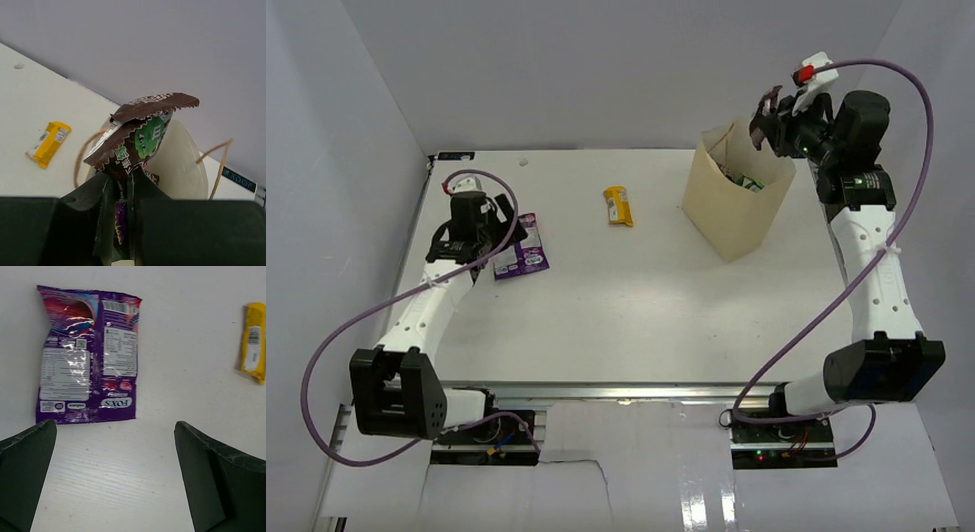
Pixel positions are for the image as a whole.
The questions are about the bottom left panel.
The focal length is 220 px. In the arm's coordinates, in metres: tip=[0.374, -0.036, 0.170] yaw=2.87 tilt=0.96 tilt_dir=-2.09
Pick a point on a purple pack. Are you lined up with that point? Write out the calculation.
Purple pack: pixel (88, 355)
Where the gripper would land, going straight down: (83, 417)
Offset right in the picture ≈ 0.002 m
Offset up in the picture ≈ 0.075 m
Picture right, in the arm's axes = (cos(yaw), sin(yaw)) = (cos(2.87), sin(2.87)) = (-0.963, 0.268)
Picture up, in the arm's axes = (-sin(yaw), cos(yaw)) = (-0.268, -0.963)
Move = offset right · picture right + offset up · picture up = 0.002 · (-0.963, 0.268) + 0.075 · (-0.268, -0.963) = (-0.022, -0.072) m
Target = tip + move = (0.374, -0.036) + (-0.022, -0.072) = (0.352, -0.108) m
Distance to move = √((-0.022)² + (-0.072)²) = 0.075 m
Lined up (within 0.02 m)? 0.075 ≥ 0.02, so no
